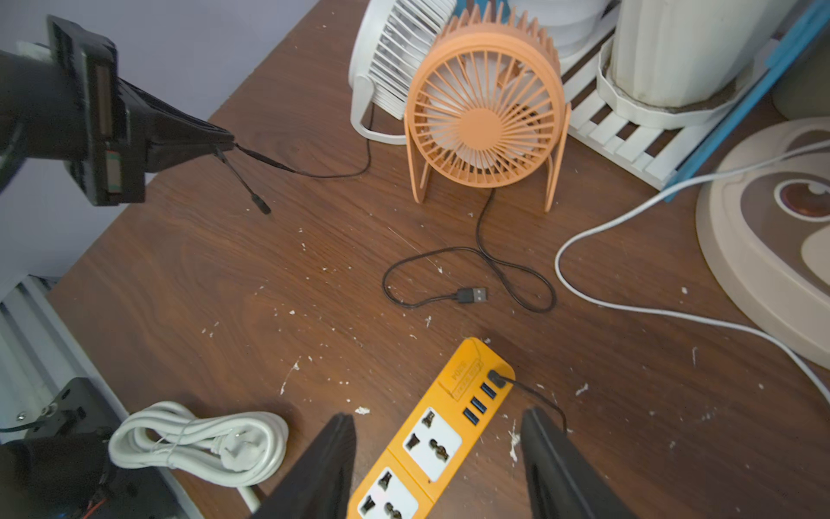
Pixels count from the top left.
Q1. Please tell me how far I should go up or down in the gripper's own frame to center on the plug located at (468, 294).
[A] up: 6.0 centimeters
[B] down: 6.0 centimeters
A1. B

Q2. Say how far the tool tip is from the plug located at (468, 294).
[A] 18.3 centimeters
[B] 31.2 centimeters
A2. A

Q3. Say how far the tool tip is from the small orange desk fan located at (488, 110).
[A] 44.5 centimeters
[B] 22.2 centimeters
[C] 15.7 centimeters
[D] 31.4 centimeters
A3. B

